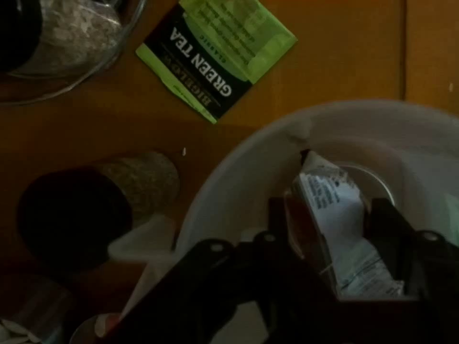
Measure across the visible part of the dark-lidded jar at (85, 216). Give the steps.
Physical size ~ 8.6 cm
Edges: (19, 233), (177, 194)
Size in pixels = sqrt((177 - 19)**2 + (233 - 194)**2) = 163 px
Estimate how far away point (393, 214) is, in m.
0.15
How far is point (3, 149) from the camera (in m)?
0.24
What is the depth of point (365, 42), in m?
0.21
